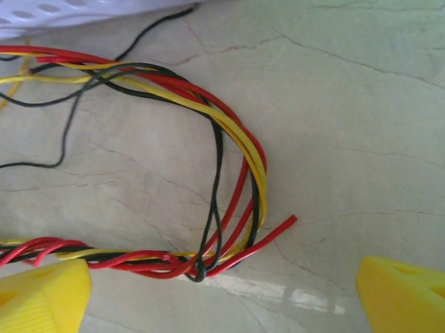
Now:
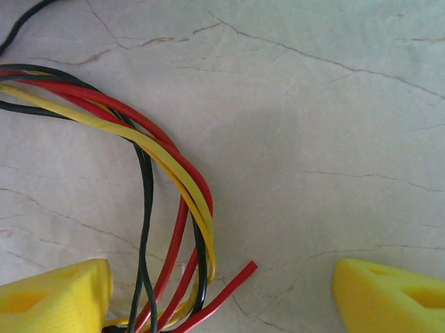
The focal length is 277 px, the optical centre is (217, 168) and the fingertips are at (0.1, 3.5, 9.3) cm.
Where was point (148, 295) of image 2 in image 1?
[217, 225]
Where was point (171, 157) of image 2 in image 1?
[238, 129]
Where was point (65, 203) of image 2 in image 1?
[156, 164]
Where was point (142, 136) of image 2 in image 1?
[218, 113]
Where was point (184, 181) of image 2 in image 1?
[247, 147]
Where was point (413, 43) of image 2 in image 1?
[433, 51]
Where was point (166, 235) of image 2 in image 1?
[228, 192]
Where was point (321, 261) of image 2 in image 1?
[348, 220]
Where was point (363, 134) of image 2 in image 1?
[389, 121]
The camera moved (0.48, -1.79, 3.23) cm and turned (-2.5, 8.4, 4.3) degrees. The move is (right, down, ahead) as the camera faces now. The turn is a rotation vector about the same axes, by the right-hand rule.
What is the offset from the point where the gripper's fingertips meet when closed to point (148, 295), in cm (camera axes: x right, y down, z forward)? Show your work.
Match in image 1: (217, 225)
Lens distortion: small
Corrected for the turn = (217, 225) rotated by (2.5, -8.4, -4.3) degrees = (180, 214)
Shift in y = 214 − 295 = -81 px
Pixels from centre = 214 − 168 = 46 px
Depth = (focal length × move down − pixels from centre × move ahead) ÷ shift = (277 × (-1.79) − 46 × 3.23) ÷ (-81) = (-495.83 − 148.58) ÷ (-81) = -644.41 ÷ (-81) = 8.0 cm
Right of the camera = (x − centre x) × depth ÷ focal length = (148 − 217) × 8.0 ÷ 277 = -2.0 cm
Down from the camera = (y − centre y) × depth ÷ focal length = (295 − 168) × 8.0 ÷ 277 = 3.7 cm
From the fingertips = (right, down, depth) − fingertips = (-2.0, 3.7, 8.0) − (0.1, 3.5, 9.3) = (-2.1, 0.2, -1.3) cm
Between the fingers? maybe
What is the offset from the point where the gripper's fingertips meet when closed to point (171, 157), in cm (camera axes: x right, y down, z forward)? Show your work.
Match in image 1: (238, 129)
Lens distortion: small
Corrected for the turn = (238, 129) rotated by (2.5, -8.4, -4.3) degrees = (194, 117)
Shift in y = 117 − 157 = -40 px
Pixels from centre = 117 − 168 = -51 px
Depth = (focal length × move down − pixels from centre × move ahead) ÷ shift = (277 × (-1.79) − (-51) × 3.23) ÷ (-40) = (-495.83 − (-164.73)) ÷ (-40) = -331.1 ÷ (-40) = 8.3 cm
Right of the camera = (x − centre x) × depth ÷ focal length = (171 − 217) × 8.3 ÷ 277 = -1.4 cm
Down from the camera = (y − centre y) × depth ÷ focal length = (157 − 168) × 8.3 ÷ 277 = -0.3 cm
From the fingertips = (right, down, depth) − fingertips = (-1.4, -0.3, 8.3) − (0.1, 3.5, 9.3) = (-1.5, -3.8, -1.0) cm
Between the fingers? no
